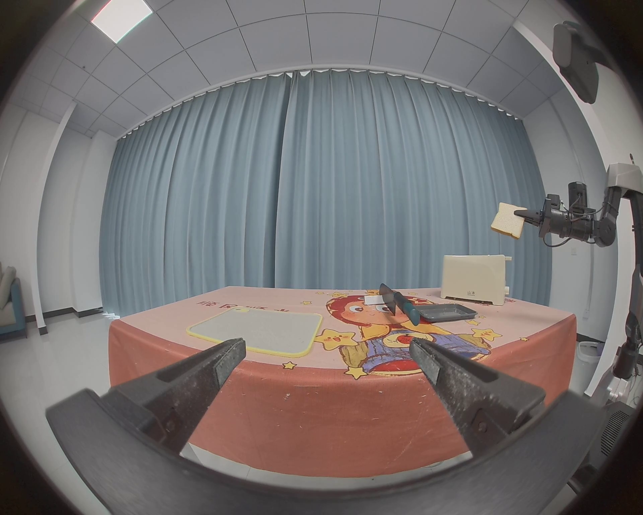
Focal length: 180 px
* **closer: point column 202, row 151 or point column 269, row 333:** Point column 269, row 333
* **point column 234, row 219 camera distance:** 4.3 ft
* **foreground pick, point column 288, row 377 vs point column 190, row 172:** Point column 288, row 377
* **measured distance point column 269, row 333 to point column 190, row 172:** 6.0 ft
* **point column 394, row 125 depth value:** 4.1 ft
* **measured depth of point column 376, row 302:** 1.7 ft
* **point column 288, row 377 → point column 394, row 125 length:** 6.0 ft
